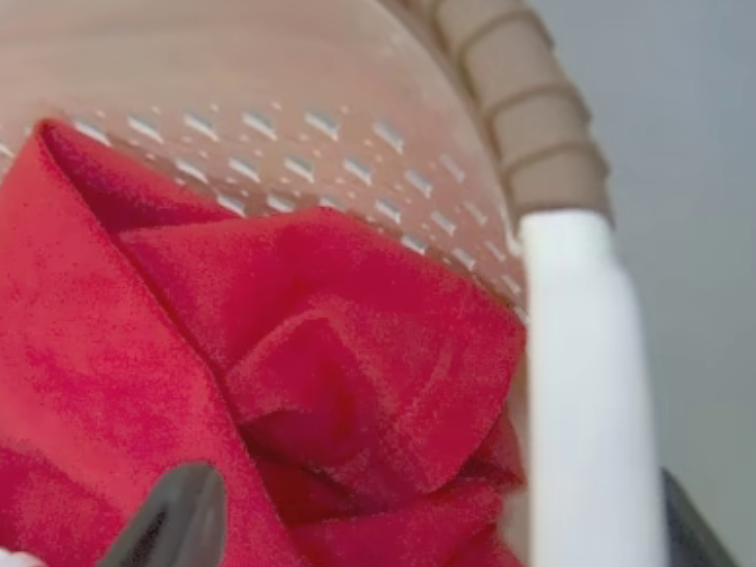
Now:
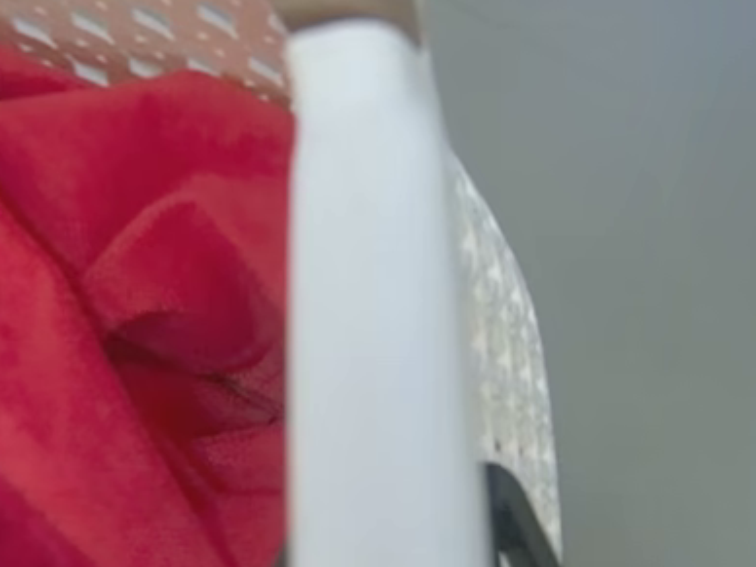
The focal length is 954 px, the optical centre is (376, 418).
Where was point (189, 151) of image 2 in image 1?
[321, 275]
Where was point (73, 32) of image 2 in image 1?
[226, 171]
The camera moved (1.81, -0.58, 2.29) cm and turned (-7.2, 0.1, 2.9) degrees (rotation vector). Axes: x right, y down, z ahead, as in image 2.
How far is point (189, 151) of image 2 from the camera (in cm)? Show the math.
Same point in image 1: (321, 275)
Lens distortion: small
Corrected for the turn = (321, 275) rotated by (7.2, -0.1, -2.9) degrees = (307, 153)
Shift in x = 307 - 189 = 118 px
Pixels from centre = 307 - 376 = -69 px
Depth = (focal length * move right - pixels from centre * move ahead) / shift = (954 * 1.81 - (-69) * 2.29) / 118 = (1726.74 - (-158.01)) / 118 = 1884.75 / 118 = 16.0 cm
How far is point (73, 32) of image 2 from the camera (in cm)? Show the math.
Same point in image 1: (226, 171)
Lens distortion: small
Corrected for the turn = (226, 171) rotated by (7.2, -0.1, -2.9) degrees = (202, 46)
Shift in x = 202 - 73 = 129 px
Pixels from centre = 202 - 376 = -174 px
Depth = (focal length * move right - pixels from centre * move ahead) / shift = (954 * 1.81 - (-174) * 2.29) / 129 = (1726.74 - (-398.46)) / 129 = 2125.2 / 129 = 16.5 cm
